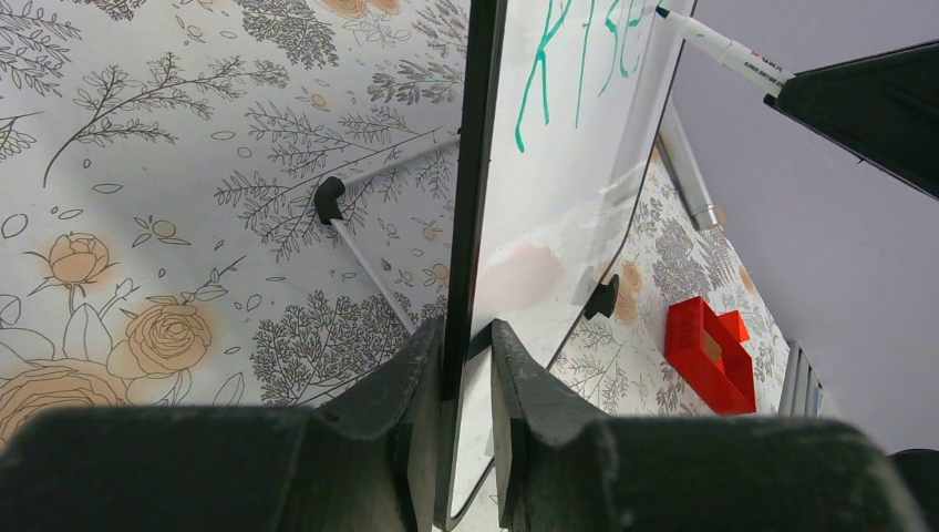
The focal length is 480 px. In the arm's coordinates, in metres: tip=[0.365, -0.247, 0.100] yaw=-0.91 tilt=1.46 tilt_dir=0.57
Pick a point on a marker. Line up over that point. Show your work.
Marker: pixel (734, 55)
Spot straight below the gripper: (464, 330)
Gap right in the picture ≈ 0.079 m
Gap up in the picture ≈ 0.122 m
Picture right, in the arm's axes = (cos(yaw), sin(yaw)) = (cos(-0.91), sin(-0.91)) = (0.614, -0.790)
Picture up, in the arm's axes = (-sin(yaw), cos(yaw)) = (0.790, 0.614)
Move = gap right × picture right + gap up × picture up = 0.079 × (0.614, -0.790) + 0.122 × (0.790, 0.614) = (0.145, 0.012) m
Goal = tip + move = (0.365, -0.247) + (0.145, 0.012) = (0.510, -0.235) m
Length of the move = √(0.145² + 0.012²) = 0.145 m
Already lined up (within 0.02 m)? 0.145 ≥ 0.02, so no
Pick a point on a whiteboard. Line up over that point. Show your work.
Whiteboard: pixel (588, 54)
Spot straight below the gripper: (464, 330)
Gap right in the picture ≈ -0.006 m, after correcting for the viewing angle (in raw pixels, the point is right of the landing spot)
Gap up in the picture ≈ 0.064 m
Picture right, in the arm's axes = (cos(yaw), sin(yaw)) = (cos(-0.91), sin(-0.91)) = (0.614, -0.790)
Picture up, in the arm's axes = (-sin(yaw), cos(yaw)) = (0.790, 0.614)
Move = gap right × picture right + gap up × picture up = -0.006 × (0.614, -0.790) + 0.064 × (0.790, 0.614) = (0.047, 0.044) m
Goal = tip + move = (0.365, -0.247) + (0.047, 0.044) = (0.412, -0.203) m
Length of the move = √(0.047² + 0.044²) = 0.064 m
Already lined up (within 0.02 m)? 0.064 ≥ 0.02, so no
